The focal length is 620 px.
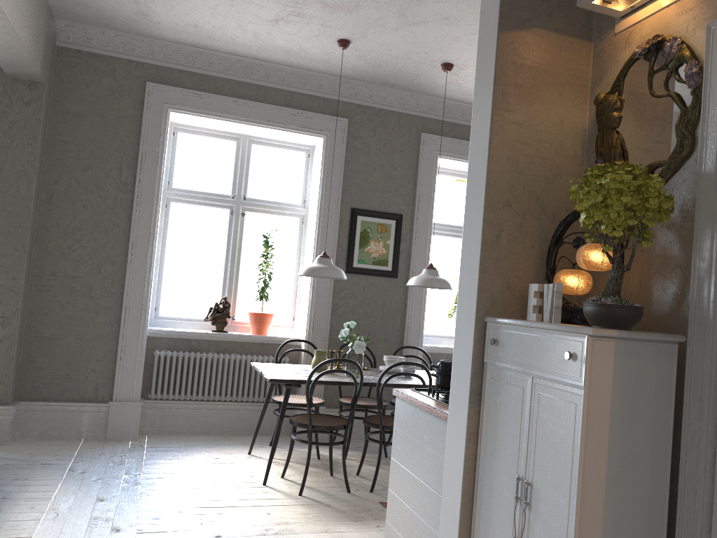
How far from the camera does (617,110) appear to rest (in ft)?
8.03

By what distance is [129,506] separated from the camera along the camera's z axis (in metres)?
3.61

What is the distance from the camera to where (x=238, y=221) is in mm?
5823

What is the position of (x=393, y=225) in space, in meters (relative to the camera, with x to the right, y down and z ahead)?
(0.08, -0.42, 5.93)

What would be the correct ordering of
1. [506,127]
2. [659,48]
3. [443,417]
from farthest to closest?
1. [443,417]
2. [506,127]
3. [659,48]

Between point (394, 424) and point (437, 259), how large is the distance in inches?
285

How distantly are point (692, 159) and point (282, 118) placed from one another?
4127mm

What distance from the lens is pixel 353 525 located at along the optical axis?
3621mm

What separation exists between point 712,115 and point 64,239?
15.5 ft

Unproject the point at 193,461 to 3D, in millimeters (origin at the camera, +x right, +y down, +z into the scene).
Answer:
(-1427, 1437, 4618)

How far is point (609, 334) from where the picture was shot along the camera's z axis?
72.8 inches

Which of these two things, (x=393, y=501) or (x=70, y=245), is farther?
(x=70, y=245)

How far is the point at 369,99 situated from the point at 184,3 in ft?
6.42

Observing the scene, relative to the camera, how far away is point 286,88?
5618 millimetres

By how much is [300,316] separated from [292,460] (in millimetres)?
1494

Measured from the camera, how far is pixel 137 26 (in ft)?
16.0

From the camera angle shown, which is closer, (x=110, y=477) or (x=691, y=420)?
(x=691, y=420)

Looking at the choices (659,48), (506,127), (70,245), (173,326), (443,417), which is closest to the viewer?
(659,48)

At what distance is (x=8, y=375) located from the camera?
468cm

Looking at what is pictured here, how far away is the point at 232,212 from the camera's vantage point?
19.0 ft

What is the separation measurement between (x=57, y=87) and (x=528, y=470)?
478 cm

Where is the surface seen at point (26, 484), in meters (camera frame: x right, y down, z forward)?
(-2.22, 1.33, 3.84)

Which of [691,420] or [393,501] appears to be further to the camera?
[393,501]
